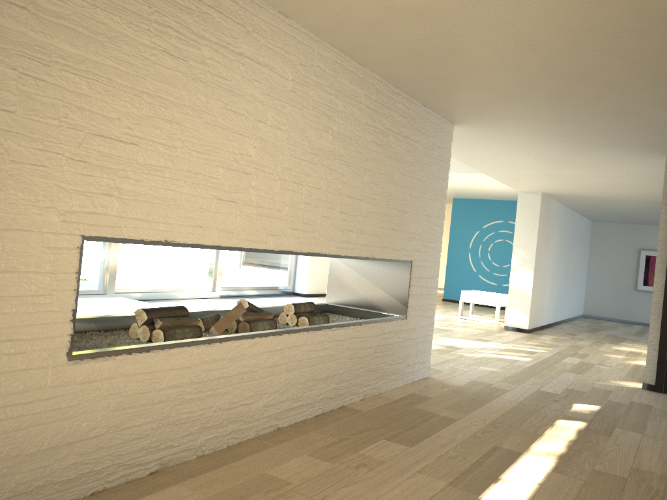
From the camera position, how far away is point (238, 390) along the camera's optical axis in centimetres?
258

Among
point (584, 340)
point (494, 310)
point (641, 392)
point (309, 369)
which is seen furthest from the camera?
point (494, 310)

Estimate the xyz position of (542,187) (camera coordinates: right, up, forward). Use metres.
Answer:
(2.71, 0.71, 7.48)

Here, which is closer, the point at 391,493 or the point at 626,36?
the point at 391,493

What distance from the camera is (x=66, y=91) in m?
1.78

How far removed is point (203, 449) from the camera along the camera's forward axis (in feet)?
7.91

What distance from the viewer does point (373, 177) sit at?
3452mm

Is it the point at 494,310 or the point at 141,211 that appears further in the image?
the point at 494,310

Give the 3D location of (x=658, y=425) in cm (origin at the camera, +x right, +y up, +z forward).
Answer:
(207, -116, 368)

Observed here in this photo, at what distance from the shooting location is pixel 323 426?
2.97 meters

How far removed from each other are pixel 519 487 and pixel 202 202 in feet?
5.80

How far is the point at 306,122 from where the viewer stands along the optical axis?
2.84 metres

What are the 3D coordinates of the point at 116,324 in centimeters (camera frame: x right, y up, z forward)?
(-104, -39, 277)

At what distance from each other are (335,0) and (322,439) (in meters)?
1.99

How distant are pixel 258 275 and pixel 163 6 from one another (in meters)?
7.40

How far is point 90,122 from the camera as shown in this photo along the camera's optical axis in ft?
6.09

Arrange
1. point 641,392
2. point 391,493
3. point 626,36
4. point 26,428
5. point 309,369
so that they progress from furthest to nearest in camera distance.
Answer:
point 641,392 → point 309,369 → point 626,36 → point 391,493 → point 26,428

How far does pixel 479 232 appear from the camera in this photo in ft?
39.0

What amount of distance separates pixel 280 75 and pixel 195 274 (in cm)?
574

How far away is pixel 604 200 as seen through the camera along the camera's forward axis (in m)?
8.19

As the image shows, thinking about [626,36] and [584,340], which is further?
[584,340]

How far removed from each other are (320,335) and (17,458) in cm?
163

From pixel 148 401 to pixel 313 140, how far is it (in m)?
1.47
